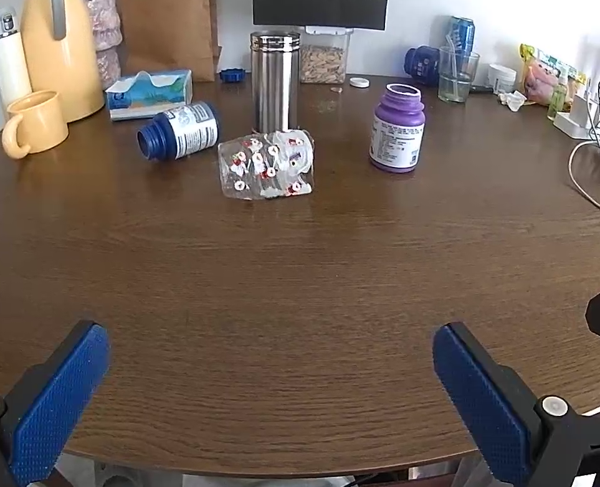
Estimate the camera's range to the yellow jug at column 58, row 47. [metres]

The yellow jug at column 58, row 47 sits about 0.458 m away.

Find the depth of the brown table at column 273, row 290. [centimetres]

Maybe 30.6 cm.

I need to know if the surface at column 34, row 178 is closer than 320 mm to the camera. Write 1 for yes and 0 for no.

0

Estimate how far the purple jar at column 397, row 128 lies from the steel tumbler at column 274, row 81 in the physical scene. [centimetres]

15.8 cm

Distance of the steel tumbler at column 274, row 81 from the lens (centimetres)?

Somewhere near 43.6 cm.

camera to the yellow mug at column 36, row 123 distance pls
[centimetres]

Roughly 44.2 cm from the viewpoint.

